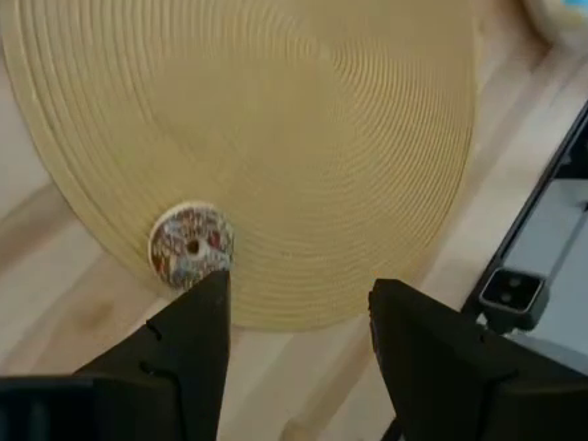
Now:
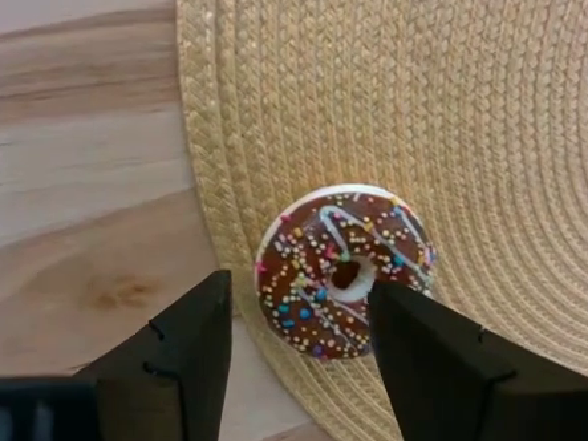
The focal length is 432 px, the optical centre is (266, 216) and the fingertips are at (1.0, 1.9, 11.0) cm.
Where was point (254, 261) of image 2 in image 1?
[149, 264]
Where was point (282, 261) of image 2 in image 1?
[160, 257]
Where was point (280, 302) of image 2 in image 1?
[169, 274]
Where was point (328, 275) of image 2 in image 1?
[183, 252]
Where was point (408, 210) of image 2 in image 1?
[202, 205]
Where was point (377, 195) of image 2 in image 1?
[183, 210]
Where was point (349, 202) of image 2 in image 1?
[174, 219]
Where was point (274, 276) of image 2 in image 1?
[161, 265]
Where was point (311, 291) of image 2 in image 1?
[179, 262]
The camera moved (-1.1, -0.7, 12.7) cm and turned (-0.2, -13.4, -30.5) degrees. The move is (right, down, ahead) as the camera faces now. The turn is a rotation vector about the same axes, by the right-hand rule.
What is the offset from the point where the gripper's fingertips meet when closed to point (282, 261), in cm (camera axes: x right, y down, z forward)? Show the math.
In image 1: (160, 257)
Lens distortion: small
With the camera's turn undone = (160, 257) rotated by (0.2, 13.4, 30.5) degrees = (253, 223)
Shift in y = 223 - 261 = -38 px
Pixels from centre = 223 - 216 = 7 px
Depth = (focal length · move down - pixels from centre · move ahead) / shift = (432 · (-0.7) - 7 · 12.7) / (-38) = (-302.4 - 88.9) / (-38) = -391.3 / (-38) = 10.3 cm
Right of the camera = (x - centre x) · depth / focal length = (282 - 266) · 10.3 / 432 = 0.4 cm
Down from the camera = (y - centre y) · depth / focal length = (261 - 216) · 10.3 / 432 = 1.1 cm
From the fingertips = (right, down, depth) - fingertips = (0.4, 1.1, 10.3) - (1.0, 1.9, 11.0) = (-0.6, -0.8, -0.7) cm
Between the fingers? maybe
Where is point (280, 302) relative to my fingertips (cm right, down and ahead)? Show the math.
In image 1: (169, 274)
Lens distortion: small
With the camera's turn undone = (169, 274) rotated by (0.2, 13.4, 30.5) degrees = (252, 241)
Shift in y = 241 - 302 = -61 px
Pixels from centre = 241 - 216 = 25 px
Depth = (focal length · move down - pixels from centre · move ahead) / shift = (432 · (-0.7) - 25 · 12.7) / (-61) = (-302.4 - 317.5) / (-61) = -619.9 / (-61) = 10.2 cm
Right of the camera = (x - centre x) · depth / focal length = (280 - 266) · 10.2 / 432 = 0.3 cm
Down from the camera = (y - centre y) · depth / focal length = (302 - 216) · 10.2 / 432 = 2.0 cm
From the fingertips = (right, down, depth) - fingertips = (0.3, 2.0, 10.2) - (1.0, 1.9, 11.0) = (-0.7, 0.1, -0.8) cm
Between the fingers? yes
